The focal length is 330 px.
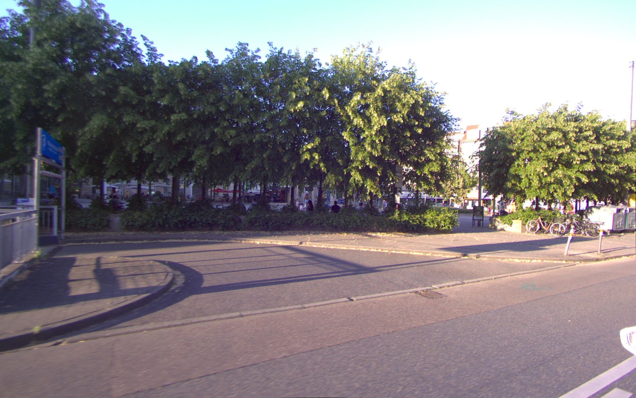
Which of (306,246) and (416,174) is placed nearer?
(306,246)

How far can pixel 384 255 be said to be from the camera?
908cm

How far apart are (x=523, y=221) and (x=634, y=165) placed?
29.6 ft

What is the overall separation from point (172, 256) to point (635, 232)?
22.9 metres

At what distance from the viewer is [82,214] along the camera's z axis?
1215 centimetres

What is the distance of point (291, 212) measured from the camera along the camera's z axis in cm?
1421

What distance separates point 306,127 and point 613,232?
57.0 ft

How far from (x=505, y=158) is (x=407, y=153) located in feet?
24.6

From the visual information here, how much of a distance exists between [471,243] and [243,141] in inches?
370

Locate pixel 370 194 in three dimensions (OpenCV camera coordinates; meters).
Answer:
(2.38, -0.32, 15.56)

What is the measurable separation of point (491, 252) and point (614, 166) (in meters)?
15.3

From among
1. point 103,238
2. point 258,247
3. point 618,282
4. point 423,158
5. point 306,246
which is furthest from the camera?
point 423,158

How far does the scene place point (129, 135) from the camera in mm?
11731

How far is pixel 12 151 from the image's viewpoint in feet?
37.6

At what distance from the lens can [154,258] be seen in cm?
758

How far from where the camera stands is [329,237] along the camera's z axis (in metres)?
11.7

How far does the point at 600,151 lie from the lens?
1934 cm

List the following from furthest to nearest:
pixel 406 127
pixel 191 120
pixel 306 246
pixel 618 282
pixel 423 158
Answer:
1. pixel 423 158
2. pixel 406 127
3. pixel 191 120
4. pixel 306 246
5. pixel 618 282

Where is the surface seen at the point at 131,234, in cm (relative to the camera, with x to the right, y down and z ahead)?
(-661, 113, 1143)

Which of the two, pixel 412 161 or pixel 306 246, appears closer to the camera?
pixel 306 246

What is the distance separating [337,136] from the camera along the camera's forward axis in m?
14.0

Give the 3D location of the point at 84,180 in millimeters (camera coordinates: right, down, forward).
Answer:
(-10921, -924, 15083)

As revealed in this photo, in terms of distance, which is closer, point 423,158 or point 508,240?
point 508,240
